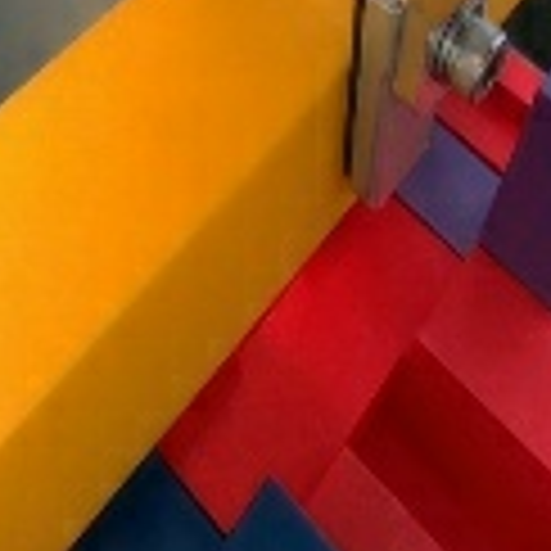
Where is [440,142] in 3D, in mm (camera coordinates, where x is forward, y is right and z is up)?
(252, 59, 36)

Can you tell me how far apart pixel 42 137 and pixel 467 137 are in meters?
0.186

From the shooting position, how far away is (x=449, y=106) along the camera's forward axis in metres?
0.260

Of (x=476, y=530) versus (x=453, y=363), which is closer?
(x=453, y=363)

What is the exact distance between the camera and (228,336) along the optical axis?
0.126 meters

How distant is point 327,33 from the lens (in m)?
0.117

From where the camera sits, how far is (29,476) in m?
0.094

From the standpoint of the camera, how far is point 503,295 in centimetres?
21.8

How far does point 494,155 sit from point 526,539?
3.91 inches

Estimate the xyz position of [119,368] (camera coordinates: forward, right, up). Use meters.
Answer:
(0.100, -0.022, -0.010)

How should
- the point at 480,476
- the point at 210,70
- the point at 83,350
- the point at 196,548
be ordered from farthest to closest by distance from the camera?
1. the point at 480,476
2. the point at 196,548
3. the point at 210,70
4. the point at 83,350

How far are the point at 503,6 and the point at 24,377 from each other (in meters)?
0.130

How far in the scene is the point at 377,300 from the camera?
0.227 m

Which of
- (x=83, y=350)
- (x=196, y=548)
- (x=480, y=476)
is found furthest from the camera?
(x=480, y=476)

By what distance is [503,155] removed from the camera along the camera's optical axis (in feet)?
0.834

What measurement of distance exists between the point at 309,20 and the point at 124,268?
4.7cm

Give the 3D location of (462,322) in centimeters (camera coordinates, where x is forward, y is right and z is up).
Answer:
(21.4, 5.7, -1.1)

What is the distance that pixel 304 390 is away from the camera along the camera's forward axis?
21.4 cm

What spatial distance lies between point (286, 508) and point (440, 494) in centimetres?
11.9

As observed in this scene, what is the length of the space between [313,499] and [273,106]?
0.104m

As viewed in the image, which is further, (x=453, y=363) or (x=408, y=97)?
(x=453, y=363)

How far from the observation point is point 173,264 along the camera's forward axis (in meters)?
0.099

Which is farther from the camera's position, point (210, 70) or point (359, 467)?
point (359, 467)
